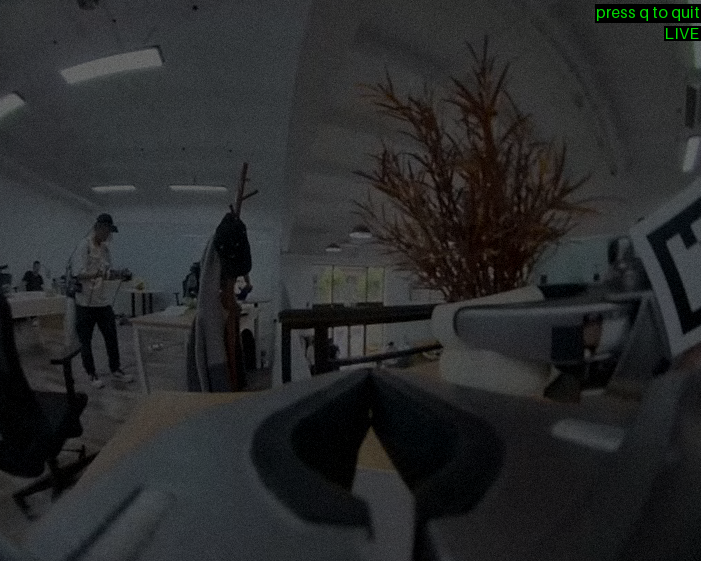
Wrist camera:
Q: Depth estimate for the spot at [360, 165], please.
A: ~4.1 metres
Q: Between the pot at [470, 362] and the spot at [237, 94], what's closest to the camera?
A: The pot at [470, 362]
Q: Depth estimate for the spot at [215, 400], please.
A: ~0.6 metres
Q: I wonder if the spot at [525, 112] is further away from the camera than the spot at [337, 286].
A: No
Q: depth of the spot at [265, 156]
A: ~3.7 metres
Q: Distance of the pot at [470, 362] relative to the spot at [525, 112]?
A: ~4.1 metres
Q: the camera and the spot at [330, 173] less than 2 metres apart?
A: No
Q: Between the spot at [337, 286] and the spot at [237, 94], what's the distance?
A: ~5.4 metres
